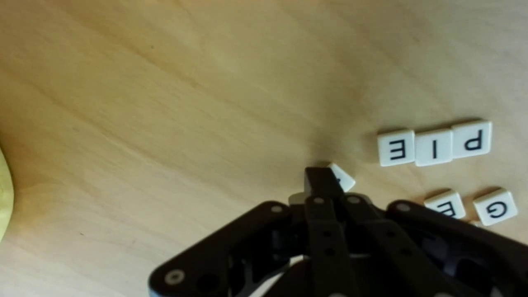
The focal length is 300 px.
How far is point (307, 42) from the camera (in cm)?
14.9
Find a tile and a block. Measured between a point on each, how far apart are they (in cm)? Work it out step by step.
Tile: at (433, 141), depth ≈ 16.1 cm
Block: at (496, 206), depth ≈ 17.3 cm
Difference across the image ≈ 5.6 cm
Depth difference = 17.3 − 16.1 = 1.2 cm
Total distance = √(difference across the image² + depth difference²) = √(5.6² + 1.2²) = 5.7 cm
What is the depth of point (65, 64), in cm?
16.3
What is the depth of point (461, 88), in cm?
15.2
